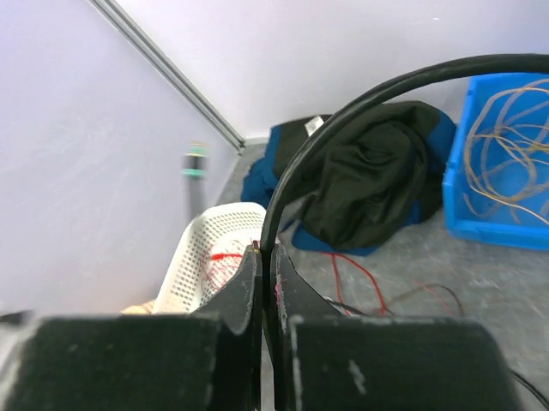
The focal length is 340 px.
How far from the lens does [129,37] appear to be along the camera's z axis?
2.514 feet

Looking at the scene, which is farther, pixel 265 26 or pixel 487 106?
pixel 265 26

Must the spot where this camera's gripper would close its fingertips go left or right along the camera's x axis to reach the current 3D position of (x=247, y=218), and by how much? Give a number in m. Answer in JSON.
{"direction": "left", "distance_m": 0.053}

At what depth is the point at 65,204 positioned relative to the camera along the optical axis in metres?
0.696

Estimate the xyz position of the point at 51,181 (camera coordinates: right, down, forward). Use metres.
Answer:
(-0.450, -0.051, 0.674)

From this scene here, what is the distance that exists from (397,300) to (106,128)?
27.20 inches

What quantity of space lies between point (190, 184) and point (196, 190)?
0.312ft

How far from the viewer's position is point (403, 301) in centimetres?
50.0

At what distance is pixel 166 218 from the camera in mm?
881

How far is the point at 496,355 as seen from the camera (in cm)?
3.2

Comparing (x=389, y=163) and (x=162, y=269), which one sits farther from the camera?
(x=162, y=269)

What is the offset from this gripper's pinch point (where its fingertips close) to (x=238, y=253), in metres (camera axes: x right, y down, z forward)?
(-0.073, 0.082, 0.590)

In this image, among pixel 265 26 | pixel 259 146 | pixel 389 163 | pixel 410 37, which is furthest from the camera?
pixel 259 146

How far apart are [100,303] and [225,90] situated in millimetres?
593

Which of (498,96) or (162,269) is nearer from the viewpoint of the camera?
(498,96)

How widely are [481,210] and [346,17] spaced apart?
0.372 metres

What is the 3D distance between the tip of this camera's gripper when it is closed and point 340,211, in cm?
35.5

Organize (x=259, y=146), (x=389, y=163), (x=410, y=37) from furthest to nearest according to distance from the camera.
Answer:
1. (x=259, y=146)
2. (x=410, y=37)
3. (x=389, y=163)

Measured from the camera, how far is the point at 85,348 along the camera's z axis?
0.032 meters

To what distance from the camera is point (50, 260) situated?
0.681 meters

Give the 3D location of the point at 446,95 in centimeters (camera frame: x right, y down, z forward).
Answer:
(30.9, -19.7, 59.1)

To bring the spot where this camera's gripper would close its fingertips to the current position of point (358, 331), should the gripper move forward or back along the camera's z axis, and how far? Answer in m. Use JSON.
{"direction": "back", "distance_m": 0.115}

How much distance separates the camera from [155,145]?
2.765 ft

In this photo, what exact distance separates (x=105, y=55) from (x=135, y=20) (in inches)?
4.13

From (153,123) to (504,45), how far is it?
728 millimetres

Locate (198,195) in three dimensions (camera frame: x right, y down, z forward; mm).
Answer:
(-207, -29, 934)

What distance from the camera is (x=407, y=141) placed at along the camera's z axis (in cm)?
47.8
